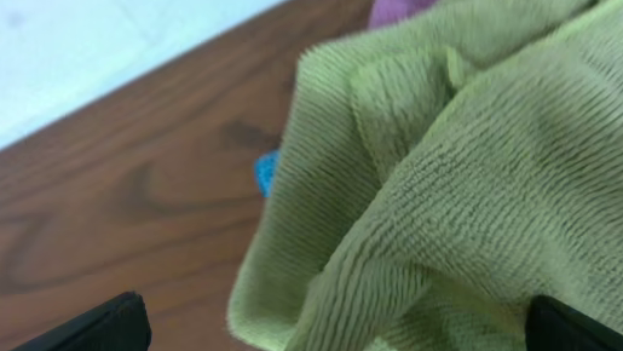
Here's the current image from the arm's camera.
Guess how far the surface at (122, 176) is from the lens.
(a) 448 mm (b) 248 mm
(b)
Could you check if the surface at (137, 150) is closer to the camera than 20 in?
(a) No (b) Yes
(b)
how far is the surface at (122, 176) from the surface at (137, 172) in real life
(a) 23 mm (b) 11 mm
(b)
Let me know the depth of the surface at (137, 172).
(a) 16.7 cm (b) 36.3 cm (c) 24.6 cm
(c)
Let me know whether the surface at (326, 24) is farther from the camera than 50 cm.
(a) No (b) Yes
(a)
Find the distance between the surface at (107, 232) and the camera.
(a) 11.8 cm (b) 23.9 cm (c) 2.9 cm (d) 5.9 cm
(b)
